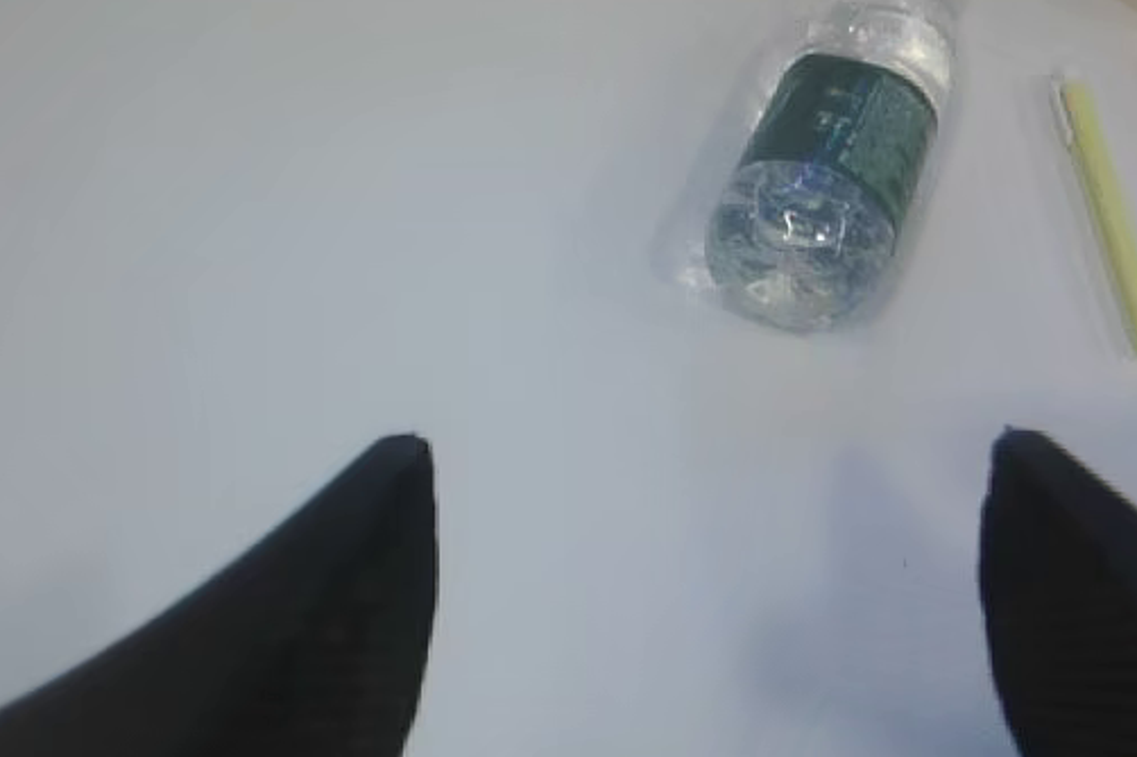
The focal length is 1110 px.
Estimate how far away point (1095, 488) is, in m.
0.103
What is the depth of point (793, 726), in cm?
31.9
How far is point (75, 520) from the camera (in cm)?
35.0
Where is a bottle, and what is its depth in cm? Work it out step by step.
Position in the image: (805, 232)
Opposite edges: (778, 89), (926, 163)
Size in the image = sqrt((926 - 778)^2 + (163 - 89)^2) = 165 px
Actual size: about 5.7 cm
Depth = focal length * actual size / size in the image = 1110 * 5.7 / 165 = 38.3 cm
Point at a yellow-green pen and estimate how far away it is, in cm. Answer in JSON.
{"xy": [1076, 109], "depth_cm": 43.5}
